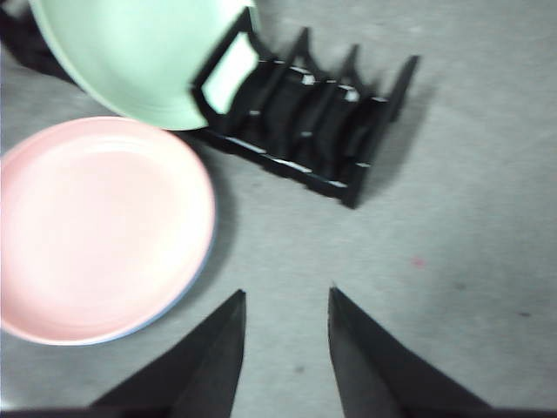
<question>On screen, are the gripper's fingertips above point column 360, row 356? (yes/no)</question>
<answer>yes</answer>
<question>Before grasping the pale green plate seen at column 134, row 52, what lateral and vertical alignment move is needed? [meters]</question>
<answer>0.135 left, then 0.074 up</answer>
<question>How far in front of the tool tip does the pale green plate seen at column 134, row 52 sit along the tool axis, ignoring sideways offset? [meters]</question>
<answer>0.274</answer>
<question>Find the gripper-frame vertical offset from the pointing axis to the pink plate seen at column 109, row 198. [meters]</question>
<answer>0.051 down</answer>
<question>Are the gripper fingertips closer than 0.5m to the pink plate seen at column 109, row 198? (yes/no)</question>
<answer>yes</answer>
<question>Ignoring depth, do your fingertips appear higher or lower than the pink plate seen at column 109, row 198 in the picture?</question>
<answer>lower</answer>
